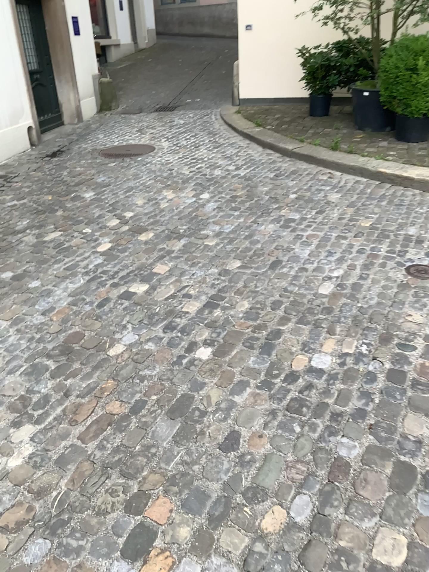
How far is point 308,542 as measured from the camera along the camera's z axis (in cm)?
147

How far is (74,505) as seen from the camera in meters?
1.63

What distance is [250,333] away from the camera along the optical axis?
247 cm

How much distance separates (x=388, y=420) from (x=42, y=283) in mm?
2224

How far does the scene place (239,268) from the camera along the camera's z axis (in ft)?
10.2

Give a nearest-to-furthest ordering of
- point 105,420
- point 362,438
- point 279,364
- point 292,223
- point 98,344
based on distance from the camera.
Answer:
1. point 362,438
2. point 105,420
3. point 279,364
4. point 98,344
5. point 292,223

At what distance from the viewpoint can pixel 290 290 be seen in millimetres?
2809

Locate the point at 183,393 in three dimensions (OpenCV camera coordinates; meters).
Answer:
(-0.13, 0.50, 2.10)

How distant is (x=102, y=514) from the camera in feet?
5.23

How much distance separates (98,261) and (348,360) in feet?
6.09

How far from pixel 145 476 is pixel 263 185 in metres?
3.25

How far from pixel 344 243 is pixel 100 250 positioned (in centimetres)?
174

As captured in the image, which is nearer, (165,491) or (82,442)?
(165,491)

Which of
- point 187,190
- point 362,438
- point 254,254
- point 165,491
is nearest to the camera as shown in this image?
point 165,491

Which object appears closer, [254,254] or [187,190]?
[254,254]

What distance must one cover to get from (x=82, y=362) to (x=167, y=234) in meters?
1.56

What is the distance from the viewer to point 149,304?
2.78m

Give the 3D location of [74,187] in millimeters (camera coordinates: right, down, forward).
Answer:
(-1429, -941, 4875)

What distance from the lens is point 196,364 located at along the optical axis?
2275 mm

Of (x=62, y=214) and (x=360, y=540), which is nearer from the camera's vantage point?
(x=360, y=540)

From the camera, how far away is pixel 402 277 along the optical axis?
2.88m

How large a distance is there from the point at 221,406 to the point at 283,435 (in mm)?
298

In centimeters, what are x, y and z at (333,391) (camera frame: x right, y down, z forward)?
(51, 48, 206)
